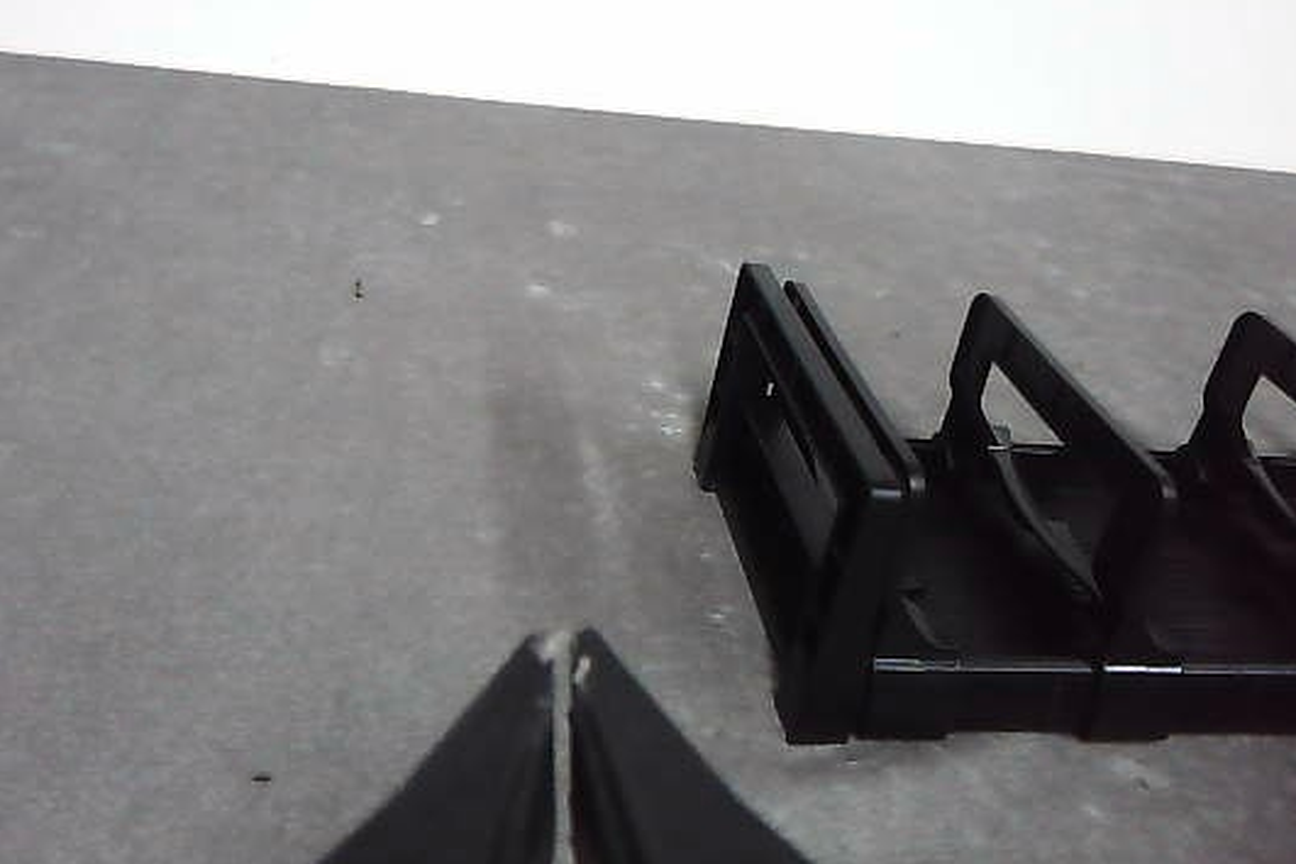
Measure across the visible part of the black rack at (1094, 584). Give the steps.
Actual size ≈ 12.0 cm
Edge pixels: (1010, 311), (1010, 728)
Size in the image = 728 − 311 = 417 px
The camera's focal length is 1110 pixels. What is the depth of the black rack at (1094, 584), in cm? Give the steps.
Distance = focal length × actual size ÷ size in the image = 1110 × 12.0 ÷ 417 = 31.9 cm
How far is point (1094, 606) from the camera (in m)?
0.29
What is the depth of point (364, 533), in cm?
33.0
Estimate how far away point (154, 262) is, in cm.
46.4
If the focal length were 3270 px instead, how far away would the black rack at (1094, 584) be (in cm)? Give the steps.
Distance = focal length × actual size ÷ size in the image = 3270 × 12.0 ÷ 417 = 94.1 cm
